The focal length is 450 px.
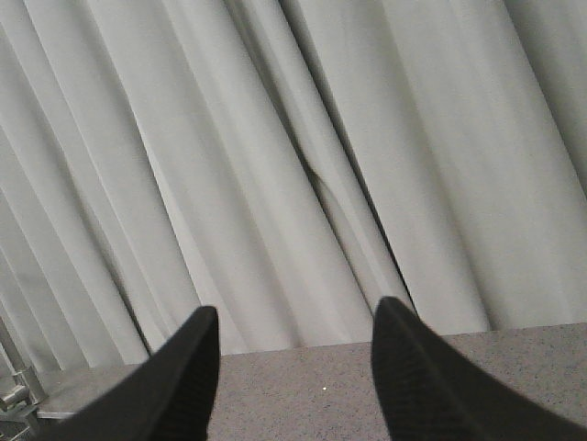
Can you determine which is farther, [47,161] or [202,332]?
[47,161]

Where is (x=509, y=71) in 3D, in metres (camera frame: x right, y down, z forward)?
(0.254, -0.167, 0.541)

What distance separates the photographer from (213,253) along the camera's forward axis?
0.86m

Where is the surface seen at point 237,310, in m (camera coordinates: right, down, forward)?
(-0.119, 0.196, 0.891)

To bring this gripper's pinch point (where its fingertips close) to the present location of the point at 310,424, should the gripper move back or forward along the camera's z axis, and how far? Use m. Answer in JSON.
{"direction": "forward", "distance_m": 0.489}

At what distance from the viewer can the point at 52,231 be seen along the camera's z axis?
1114 mm

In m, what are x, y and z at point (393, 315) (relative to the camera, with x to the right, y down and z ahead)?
(0.021, 0.023, 0.100)

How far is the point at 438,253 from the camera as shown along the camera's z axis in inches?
26.12

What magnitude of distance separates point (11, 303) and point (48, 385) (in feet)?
0.91

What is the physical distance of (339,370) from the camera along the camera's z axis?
70.9 cm

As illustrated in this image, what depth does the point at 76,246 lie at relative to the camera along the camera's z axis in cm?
107.2

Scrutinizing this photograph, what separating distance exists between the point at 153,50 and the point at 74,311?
750mm

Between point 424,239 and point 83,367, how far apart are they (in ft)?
3.53

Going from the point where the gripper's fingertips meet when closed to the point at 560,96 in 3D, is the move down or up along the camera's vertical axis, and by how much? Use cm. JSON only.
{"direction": "up", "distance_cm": 16.9}

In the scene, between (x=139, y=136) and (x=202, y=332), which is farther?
(x=139, y=136)

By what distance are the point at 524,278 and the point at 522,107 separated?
0.781 ft

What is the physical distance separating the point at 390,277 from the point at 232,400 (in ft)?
1.10

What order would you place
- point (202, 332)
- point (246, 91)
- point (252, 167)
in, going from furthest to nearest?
point (252, 167) → point (246, 91) → point (202, 332)

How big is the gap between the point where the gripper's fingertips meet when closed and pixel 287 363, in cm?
72.9

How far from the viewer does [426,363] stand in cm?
8.1

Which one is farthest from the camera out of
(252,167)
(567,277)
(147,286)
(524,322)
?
(147,286)

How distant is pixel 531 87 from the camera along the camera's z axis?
1.772 feet

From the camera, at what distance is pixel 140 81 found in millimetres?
799

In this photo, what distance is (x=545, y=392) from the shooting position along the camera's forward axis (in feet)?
1.62

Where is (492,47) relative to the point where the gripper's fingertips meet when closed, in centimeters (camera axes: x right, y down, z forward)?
(23.2, -22.7, 42.3)

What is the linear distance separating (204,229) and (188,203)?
2.23 inches
